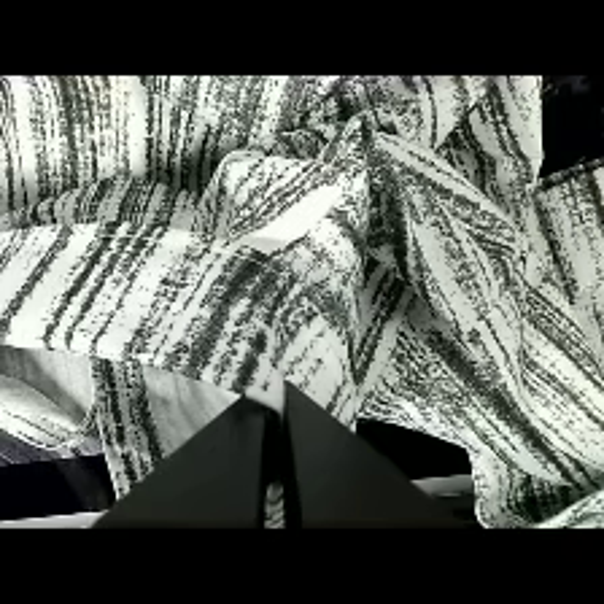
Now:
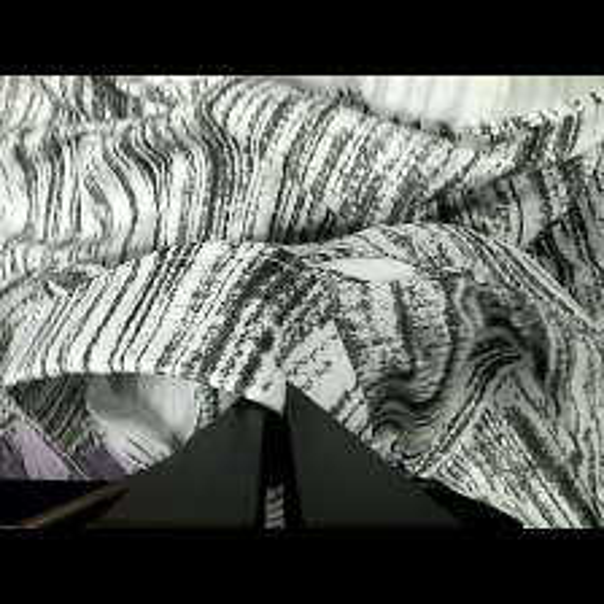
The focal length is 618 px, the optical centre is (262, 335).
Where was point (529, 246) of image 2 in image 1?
[445, 140]
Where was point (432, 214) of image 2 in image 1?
[331, 114]
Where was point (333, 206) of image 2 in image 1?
[210, 119]
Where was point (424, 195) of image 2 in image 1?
[318, 93]
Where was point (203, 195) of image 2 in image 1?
[57, 122]
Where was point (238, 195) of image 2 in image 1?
[101, 119]
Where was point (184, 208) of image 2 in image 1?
[38, 141]
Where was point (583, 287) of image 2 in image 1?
[506, 184]
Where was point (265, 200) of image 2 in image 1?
[134, 123]
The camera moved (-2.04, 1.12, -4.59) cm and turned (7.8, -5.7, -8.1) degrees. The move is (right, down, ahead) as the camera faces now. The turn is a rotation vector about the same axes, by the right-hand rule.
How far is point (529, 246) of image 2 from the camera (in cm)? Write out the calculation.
Same point in image 1: (445, 140)
Lens distortion: small
Corrected for the turn = (445, 140) rotated by (-7.8, 5.7, 8.1) degrees = (528, 255)
Disparity in y = 255 − 246 = 9 px, too small to triangulate
Estimated depth ≈ 32.1 cm
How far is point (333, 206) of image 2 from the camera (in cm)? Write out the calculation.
Same point in image 1: (210, 119)
Lens distortion: small
Corrected for the turn = (210, 119) rotated by (-7.8, 5.7, 8.1) degrees = (296, 209)
Disparity in x = 296 − 333 = -37 px
Pixels from centre = 296 − 262 = 34 px
Depth = (focal length × move right − pixels from centre × move ahead) / disparity = (618 × (-2.04) − 34 × (-4.59)) / (-37) = (-1260.72 − (-156.06)) / (-37) = -1104.66 / (-37) = 29.9 cm
